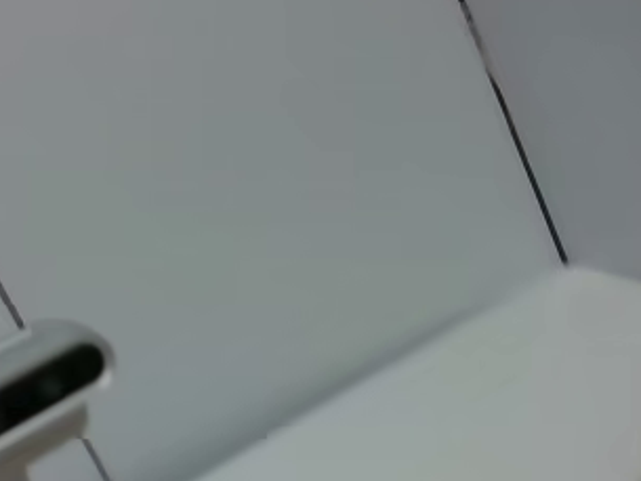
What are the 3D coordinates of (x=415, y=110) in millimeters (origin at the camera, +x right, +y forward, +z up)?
(72, 978, 100)

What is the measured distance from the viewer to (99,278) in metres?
0.92

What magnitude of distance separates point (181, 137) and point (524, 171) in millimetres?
279

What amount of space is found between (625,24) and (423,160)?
0.22 m

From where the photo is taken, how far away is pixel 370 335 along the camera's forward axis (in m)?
1.00

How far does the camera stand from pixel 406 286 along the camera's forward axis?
1.00 meters

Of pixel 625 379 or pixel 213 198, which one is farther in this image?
pixel 213 198

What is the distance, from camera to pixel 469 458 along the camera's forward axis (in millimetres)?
807

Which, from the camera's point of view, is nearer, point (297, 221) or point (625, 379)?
point (625, 379)

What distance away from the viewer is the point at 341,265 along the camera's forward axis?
97.9 cm

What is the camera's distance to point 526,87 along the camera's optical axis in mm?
957

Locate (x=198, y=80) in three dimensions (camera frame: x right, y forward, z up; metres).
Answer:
(-0.088, 0.919, 0.115)

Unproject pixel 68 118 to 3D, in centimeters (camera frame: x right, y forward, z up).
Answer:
(-17.7, 89.2, 8.6)

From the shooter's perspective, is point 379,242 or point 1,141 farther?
point 379,242

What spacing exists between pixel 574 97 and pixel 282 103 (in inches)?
8.26

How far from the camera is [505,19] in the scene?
93.7 centimetres

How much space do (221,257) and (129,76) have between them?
0.15 metres

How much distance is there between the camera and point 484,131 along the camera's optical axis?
1.00 m

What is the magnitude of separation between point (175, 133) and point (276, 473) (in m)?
0.26

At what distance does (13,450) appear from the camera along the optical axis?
0.42 metres

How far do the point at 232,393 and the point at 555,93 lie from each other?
32.8cm
